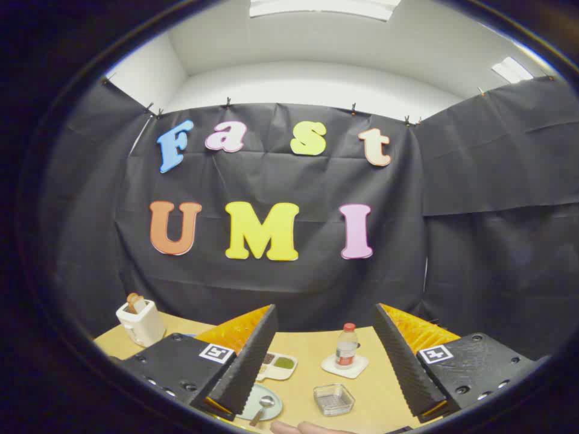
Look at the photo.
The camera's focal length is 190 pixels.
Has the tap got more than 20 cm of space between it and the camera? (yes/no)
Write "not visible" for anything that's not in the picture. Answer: not visible
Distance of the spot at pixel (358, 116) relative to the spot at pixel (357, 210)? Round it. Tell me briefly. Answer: 71 cm
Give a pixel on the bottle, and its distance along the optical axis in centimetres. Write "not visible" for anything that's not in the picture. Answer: (347, 346), 39 cm
